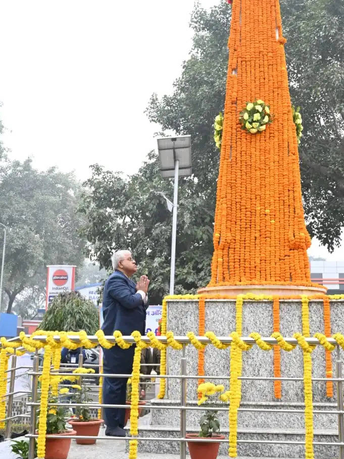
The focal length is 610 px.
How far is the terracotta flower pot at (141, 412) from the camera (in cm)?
729.7
